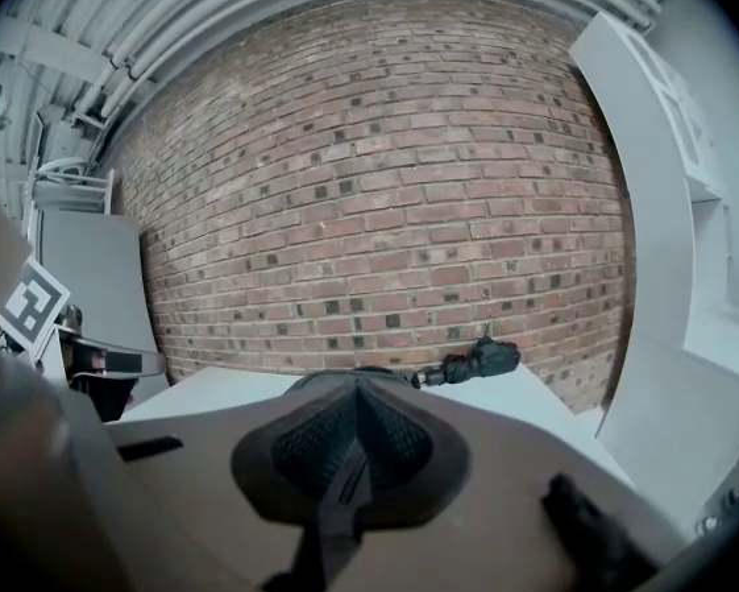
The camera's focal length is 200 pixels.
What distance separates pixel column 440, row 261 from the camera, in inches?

I'd estimate 21.8 inches.

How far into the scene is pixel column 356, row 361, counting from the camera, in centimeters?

Pixel column 356, row 361 sits about 63.8 centimeters away.

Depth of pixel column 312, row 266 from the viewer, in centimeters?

Depth: 59.7 centimeters.

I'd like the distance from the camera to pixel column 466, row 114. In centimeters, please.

It's roughly 45.5 centimeters from the lens.

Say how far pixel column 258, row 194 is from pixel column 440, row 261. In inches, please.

Estimated: 25.1 inches.

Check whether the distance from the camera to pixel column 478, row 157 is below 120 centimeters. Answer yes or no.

yes

